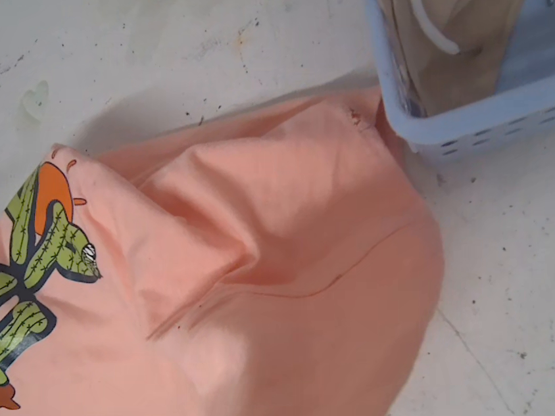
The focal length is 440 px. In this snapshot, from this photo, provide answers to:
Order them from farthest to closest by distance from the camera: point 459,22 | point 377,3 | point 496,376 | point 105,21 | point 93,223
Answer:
1. point 105,21
2. point 93,223
3. point 459,22
4. point 496,376
5. point 377,3

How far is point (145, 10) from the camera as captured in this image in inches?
15.02

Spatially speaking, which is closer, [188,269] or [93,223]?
[188,269]

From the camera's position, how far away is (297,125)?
0.26m

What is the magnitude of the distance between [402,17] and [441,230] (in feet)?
0.35

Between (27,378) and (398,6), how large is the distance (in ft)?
1.03

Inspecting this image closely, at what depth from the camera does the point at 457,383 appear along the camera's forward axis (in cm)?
23.8

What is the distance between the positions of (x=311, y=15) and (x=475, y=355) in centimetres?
22.6

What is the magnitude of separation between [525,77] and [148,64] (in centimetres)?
26.2

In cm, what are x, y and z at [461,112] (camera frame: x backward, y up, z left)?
(-18.6, 3.3, -7.2)

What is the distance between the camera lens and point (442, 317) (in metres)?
0.25

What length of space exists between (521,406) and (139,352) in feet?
0.74

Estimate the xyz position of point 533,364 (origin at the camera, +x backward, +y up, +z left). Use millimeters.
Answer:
(-227, -78, -134)

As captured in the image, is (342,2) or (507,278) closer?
(507,278)

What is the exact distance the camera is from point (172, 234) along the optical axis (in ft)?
0.83

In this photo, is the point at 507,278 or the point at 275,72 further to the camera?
the point at 275,72

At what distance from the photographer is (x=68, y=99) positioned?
0.40 metres

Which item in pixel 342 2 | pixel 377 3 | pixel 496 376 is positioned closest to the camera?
pixel 377 3

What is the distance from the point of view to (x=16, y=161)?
41.4cm

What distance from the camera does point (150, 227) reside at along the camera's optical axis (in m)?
0.26

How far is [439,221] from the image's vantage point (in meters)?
0.26

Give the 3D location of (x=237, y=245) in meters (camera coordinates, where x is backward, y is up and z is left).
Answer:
(-0.248, -0.022, 0.023)

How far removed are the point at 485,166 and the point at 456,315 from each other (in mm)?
79
